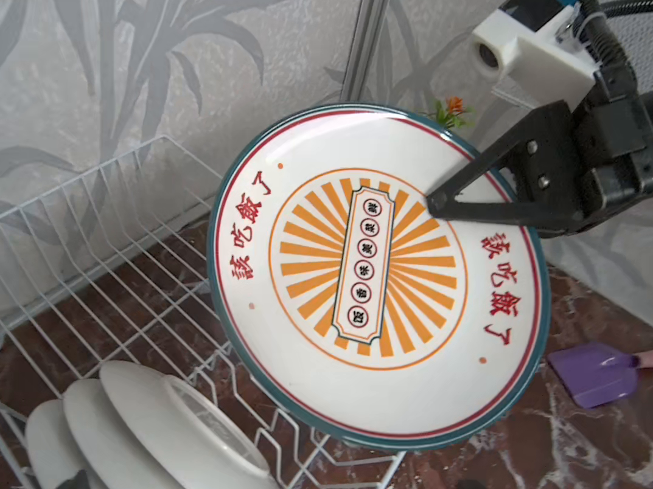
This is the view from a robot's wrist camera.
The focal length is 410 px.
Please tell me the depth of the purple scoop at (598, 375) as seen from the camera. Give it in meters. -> 0.507 m.
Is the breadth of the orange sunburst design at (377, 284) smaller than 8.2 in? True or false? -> True.
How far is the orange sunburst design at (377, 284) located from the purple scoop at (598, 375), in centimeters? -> 44.3 cm.
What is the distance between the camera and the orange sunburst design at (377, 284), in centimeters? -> 25.0 cm.
